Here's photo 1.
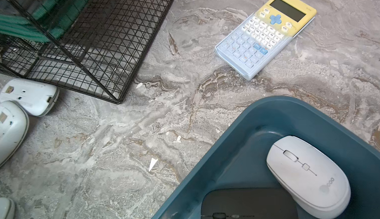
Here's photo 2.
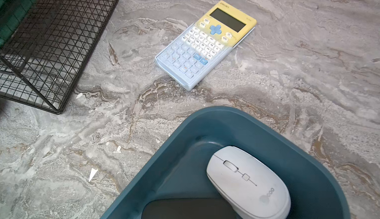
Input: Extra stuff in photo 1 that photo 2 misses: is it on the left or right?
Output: left
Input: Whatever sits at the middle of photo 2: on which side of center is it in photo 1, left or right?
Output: right
